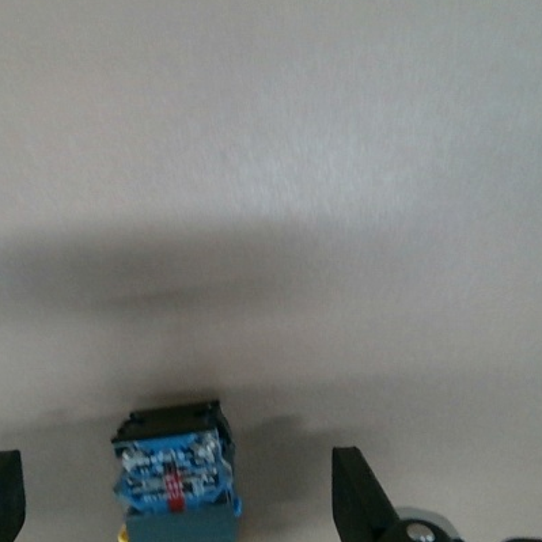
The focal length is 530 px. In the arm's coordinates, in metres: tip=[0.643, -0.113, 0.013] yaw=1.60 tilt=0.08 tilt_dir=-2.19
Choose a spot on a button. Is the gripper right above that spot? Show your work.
Button: at (171, 489)
Where the gripper would land: (177, 458)
Gap right in the picture ~ -0.001 m
Gap up in the picture ~ -0.005 m
Picture right, in the arm's axes = (cos(yaw), sin(yaw)) = (cos(1.60), sin(1.60)) = (-0.029, 1.000)
Picture up, in the arm's axes = (-sin(yaw), cos(yaw)) = (-1.000, -0.029)
Move = gap right * picture right + gap up * picture up = -0.001 * (-0.029, 1.000) + (-0.005) * (-1.000, -0.029) = (0.005, -0.001) m
Target = tip + move = (0.643, -0.113) + (0.005, -0.001) = (0.648, -0.114) m
Distance to move = sqrt(0.005**2 + (-0.001)**2) = 0.005 m
Lined up (within 0.02 m)? 0.005 < 0.02, so yes
